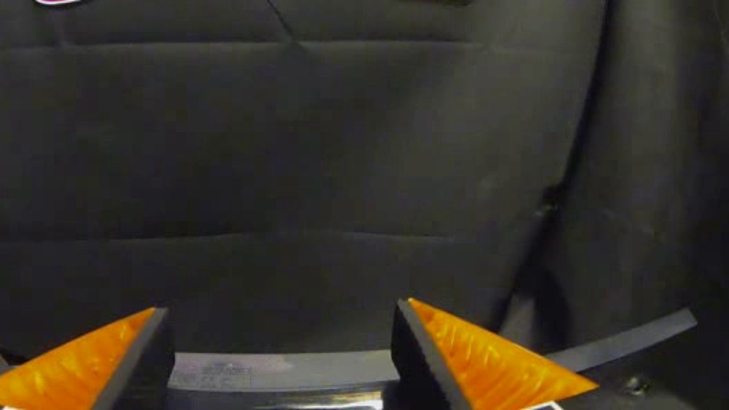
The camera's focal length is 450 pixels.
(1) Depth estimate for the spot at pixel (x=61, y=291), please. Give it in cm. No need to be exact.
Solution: approximately 67 cm
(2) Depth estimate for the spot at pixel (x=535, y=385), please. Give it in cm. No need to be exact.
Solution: approximately 10 cm
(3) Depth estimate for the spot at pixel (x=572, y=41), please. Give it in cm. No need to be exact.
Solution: approximately 67 cm
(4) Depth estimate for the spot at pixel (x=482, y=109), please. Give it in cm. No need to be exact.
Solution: approximately 69 cm
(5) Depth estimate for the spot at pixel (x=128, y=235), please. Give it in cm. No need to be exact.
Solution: approximately 65 cm
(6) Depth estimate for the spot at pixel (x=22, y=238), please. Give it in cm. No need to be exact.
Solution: approximately 60 cm
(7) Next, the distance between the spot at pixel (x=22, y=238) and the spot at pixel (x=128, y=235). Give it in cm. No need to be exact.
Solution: approximately 20 cm
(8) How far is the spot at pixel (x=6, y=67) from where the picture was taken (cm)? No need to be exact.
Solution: approximately 46 cm
